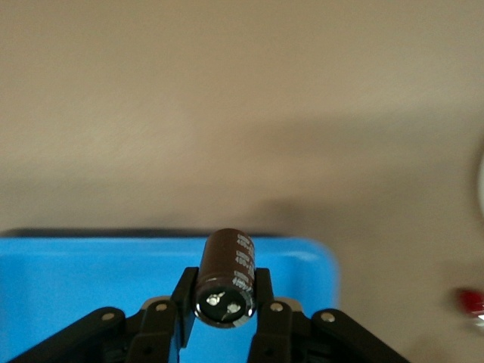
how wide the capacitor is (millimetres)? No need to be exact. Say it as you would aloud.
twenty-six millimetres
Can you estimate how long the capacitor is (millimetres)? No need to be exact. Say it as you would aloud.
fifty millimetres
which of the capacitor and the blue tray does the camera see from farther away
the blue tray
